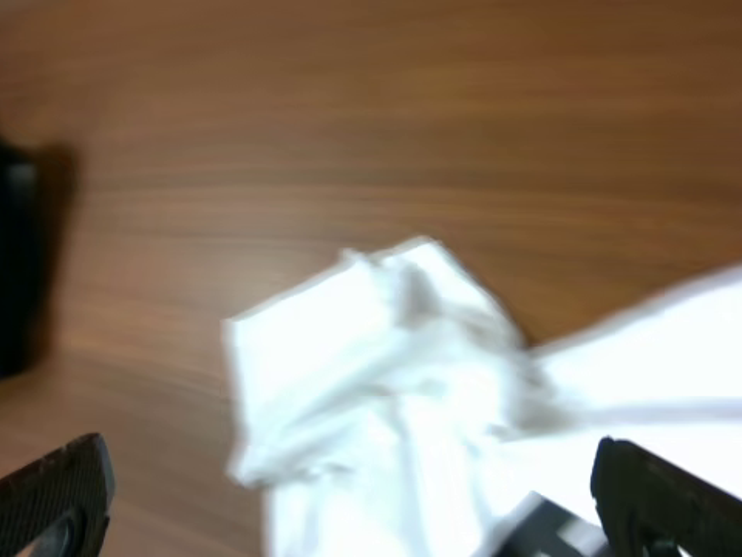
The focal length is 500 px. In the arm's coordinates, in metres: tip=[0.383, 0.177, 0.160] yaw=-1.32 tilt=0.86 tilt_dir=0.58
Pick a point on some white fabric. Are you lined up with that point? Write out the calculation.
White fabric: pixel (410, 424)
Where the gripper would land if it went straight down: (488, 469)
Offset right in the picture ≈ -0.040 m
Offset up in the picture ≈ 0.022 m
Picture right, in the arm's axes = (cos(yaw), sin(yaw)) = (cos(-1.32), sin(-1.32)) = (0.248, -0.969)
Picture up, in the arm's axes = (-sin(yaw), cos(yaw)) = (0.969, 0.248)
Move = offset right · picture right + offset up · picture up = -0.040 · (0.248, -0.969) + 0.022 · (0.969, 0.248) = (0.011, 0.044) m
New position = tip + move = (0.383, 0.177) + (0.011, 0.044) = (0.394, 0.221) m
Length of the move = √(0.011² + 0.044²) = 0.045 m
Lined up (within 0.02 m)? 0.045 ≥ 0.02, so no
